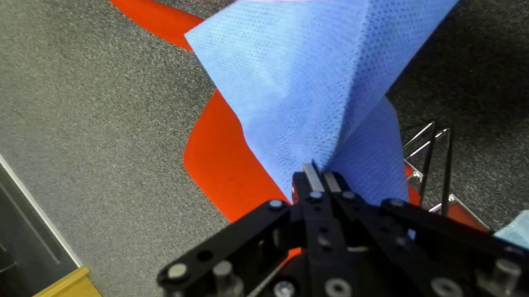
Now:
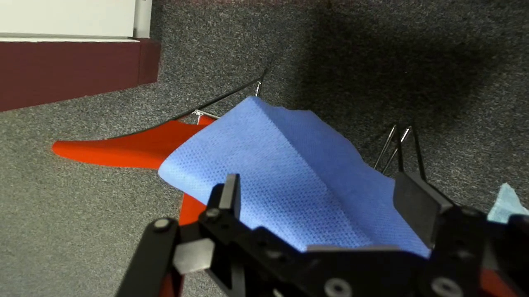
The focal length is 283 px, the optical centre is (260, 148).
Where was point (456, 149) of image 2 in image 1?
[482, 167]
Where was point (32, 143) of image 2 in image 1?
[67, 14]
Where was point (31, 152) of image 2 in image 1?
[63, 22]
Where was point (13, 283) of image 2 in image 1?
[15, 141]
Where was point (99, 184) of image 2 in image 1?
[120, 78]
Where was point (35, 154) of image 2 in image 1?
[67, 25]
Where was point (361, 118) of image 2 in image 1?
[402, 103]
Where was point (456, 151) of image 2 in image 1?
[481, 169]
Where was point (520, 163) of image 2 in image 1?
out of view
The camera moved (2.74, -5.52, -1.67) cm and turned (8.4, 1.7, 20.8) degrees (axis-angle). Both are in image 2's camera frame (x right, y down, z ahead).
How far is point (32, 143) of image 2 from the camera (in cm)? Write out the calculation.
Match in image 1: (67, 14)
Lens distortion: small
Corrected for the turn = (67, 14) rotated by (-8.4, -1.7, -20.8) degrees = (35, 134)
Shift in y = 134 − 143 = -9 px, too small to triangulate
Estimated depth ≈ 163.1 cm
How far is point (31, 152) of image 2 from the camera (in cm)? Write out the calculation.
Match in image 1: (63, 22)
Lens distortion: small
Corrected for the turn = (63, 22) rotated by (-8.4, -1.7, -20.8) degrees = (33, 143)
Shift in y = 143 − 152 = -9 px, too small to triangulate
Estimated depth ≈ 166.2 cm
